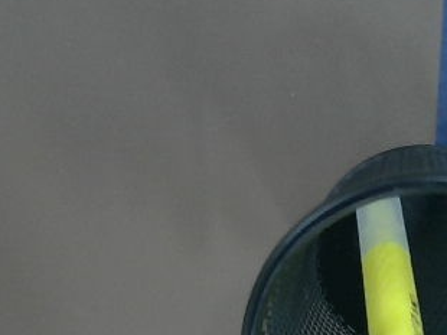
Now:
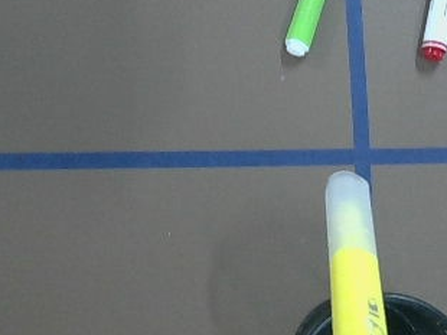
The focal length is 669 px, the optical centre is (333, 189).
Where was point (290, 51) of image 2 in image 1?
out of view
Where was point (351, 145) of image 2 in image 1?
out of view
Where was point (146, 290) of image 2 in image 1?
[95, 45]
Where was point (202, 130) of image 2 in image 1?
out of view
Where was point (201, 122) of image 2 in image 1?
out of view
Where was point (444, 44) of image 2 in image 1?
out of view
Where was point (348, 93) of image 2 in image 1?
out of view
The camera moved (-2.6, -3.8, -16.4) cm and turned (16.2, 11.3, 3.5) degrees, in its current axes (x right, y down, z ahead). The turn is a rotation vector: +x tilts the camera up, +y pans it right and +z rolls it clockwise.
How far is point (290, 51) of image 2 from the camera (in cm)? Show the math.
Same point in image 1: out of view, so can't triangulate
Estimated depth ≈ 41.1 cm
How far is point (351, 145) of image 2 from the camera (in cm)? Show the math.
Same point in image 1: out of view, so can't triangulate
Estimated depth ≈ 41.5 cm
